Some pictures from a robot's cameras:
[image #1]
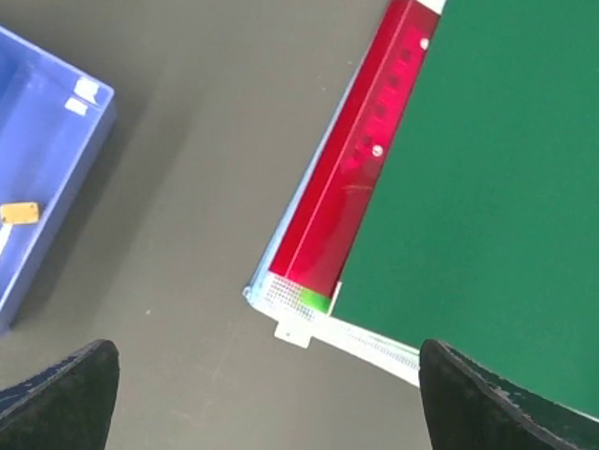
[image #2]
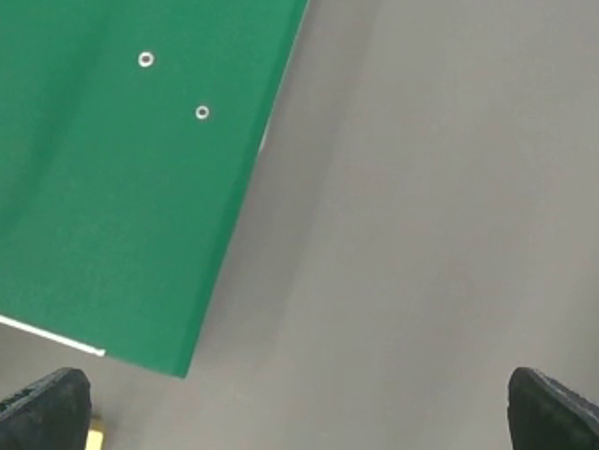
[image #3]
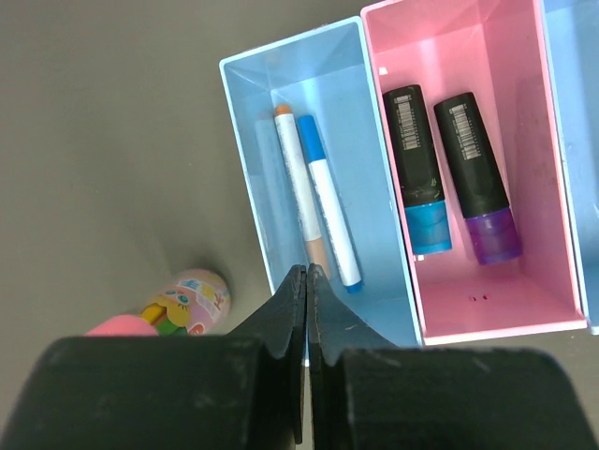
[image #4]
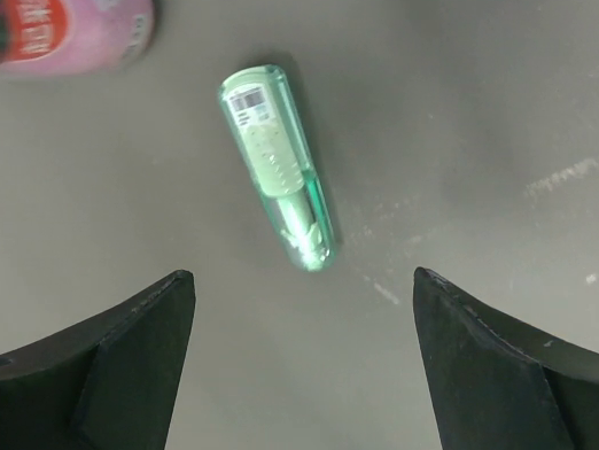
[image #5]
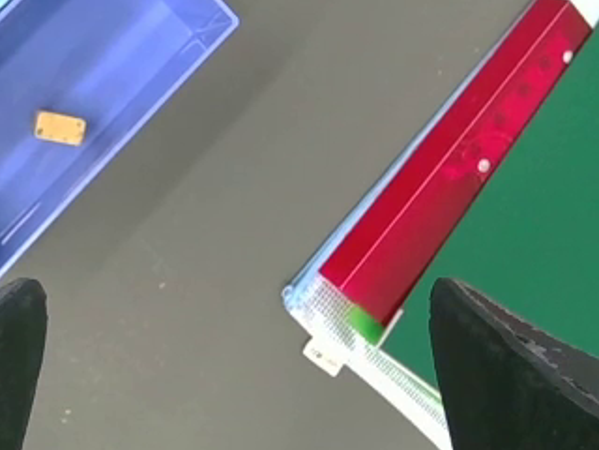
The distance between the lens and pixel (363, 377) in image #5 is 44.5 cm.
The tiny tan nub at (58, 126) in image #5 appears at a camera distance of 33.5 cm.
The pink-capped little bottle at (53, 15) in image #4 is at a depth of 13.1 cm.
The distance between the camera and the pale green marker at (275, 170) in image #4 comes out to 17.3 cm.
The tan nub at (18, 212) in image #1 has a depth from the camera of 33.7 cm.
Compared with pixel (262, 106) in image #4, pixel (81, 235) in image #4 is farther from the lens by 7.9 cm.
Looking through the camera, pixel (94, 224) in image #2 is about 31.0 cm away.
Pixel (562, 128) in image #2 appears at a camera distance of 45.8 cm.
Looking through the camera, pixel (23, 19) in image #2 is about 32.1 cm away.
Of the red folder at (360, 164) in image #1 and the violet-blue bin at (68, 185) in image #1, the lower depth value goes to the violet-blue bin.
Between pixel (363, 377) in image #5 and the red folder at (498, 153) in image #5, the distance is 15.6 cm.
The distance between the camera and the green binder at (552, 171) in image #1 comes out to 41.2 cm.
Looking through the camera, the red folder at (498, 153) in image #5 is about 44.2 cm away.
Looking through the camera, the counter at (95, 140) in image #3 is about 28.3 cm away.
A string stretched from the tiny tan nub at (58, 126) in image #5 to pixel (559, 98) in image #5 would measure 29.2 cm.
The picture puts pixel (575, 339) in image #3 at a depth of 24.2 cm.
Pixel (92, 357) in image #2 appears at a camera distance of 37.1 cm.
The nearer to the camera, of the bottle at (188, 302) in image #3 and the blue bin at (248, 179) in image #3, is the blue bin.
